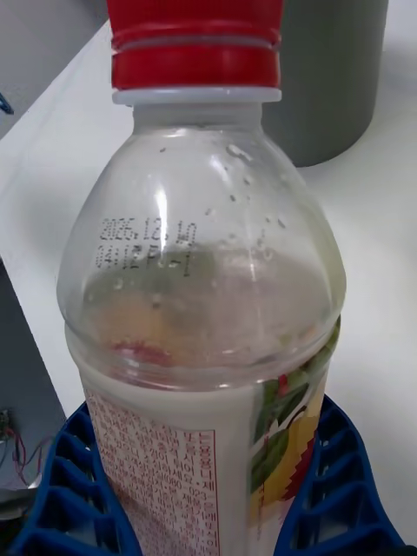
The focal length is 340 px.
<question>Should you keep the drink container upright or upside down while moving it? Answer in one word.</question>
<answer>Upright</answer>
<question>What's the depth of the surface at (321,132) in this frame?</question>
<answer>37 centimetres</answer>
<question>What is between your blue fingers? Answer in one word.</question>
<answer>Bottle</answer>
<question>Are the camera and the surface at (384,129) separated by more than 24 centimetres?</question>
<answer>Yes</answer>
<question>Which one is deeper in the image, the gray bin at pixel (334,77) or the surface at (384,53)?</question>
<answer>The surface at (384,53)</answer>
<question>Does the surface at (345,63) or the surface at (386,73) sit farther from the camera?</question>
<answer>The surface at (386,73)</answer>
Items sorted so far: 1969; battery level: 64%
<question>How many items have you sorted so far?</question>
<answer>1969 items</answer>
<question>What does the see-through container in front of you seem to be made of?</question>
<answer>Clear plastic</answer>
